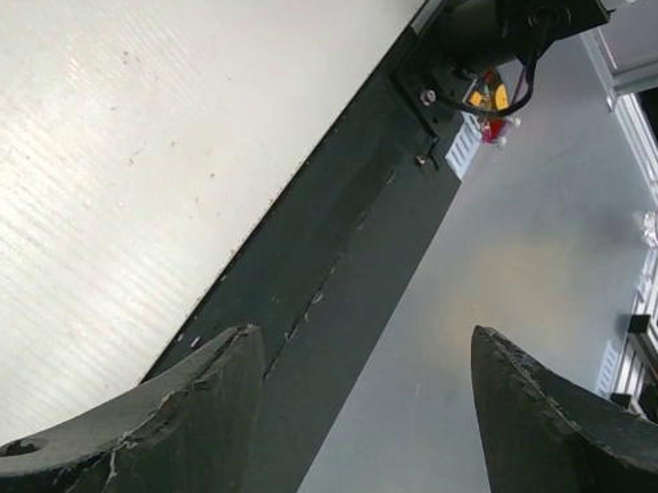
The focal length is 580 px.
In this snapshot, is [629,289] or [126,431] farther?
[629,289]

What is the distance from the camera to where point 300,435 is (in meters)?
0.375

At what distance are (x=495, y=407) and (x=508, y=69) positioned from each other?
54.9 centimetres

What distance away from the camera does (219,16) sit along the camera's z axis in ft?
1.200

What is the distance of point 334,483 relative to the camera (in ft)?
1.283

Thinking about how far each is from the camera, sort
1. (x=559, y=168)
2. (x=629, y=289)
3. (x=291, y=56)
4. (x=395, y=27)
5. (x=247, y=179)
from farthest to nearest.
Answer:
(x=629, y=289) > (x=559, y=168) > (x=395, y=27) > (x=291, y=56) > (x=247, y=179)

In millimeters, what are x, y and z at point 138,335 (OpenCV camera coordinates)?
(-101, 48, 313)

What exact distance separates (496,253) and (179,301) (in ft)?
1.085

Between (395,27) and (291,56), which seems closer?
(291,56)

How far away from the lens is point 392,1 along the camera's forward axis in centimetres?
47.8

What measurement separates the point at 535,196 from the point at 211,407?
0.567 meters

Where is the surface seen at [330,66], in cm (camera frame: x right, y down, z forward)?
(0.2, -13.1, 42.6)

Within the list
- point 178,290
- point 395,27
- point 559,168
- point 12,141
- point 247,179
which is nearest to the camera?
point 12,141

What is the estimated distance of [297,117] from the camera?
15.76 inches

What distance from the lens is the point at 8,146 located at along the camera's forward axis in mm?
282

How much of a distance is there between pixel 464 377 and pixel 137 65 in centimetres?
35.5

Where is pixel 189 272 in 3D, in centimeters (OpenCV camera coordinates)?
(-7.9, 1.5, 33.6)

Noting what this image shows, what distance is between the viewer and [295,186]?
0.392 metres

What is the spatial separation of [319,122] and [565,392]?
34.1 cm

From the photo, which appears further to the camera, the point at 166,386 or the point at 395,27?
the point at 395,27

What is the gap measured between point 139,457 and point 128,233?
0.257m

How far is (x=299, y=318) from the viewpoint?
38.4 centimetres

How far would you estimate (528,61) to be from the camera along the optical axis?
1.462 ft
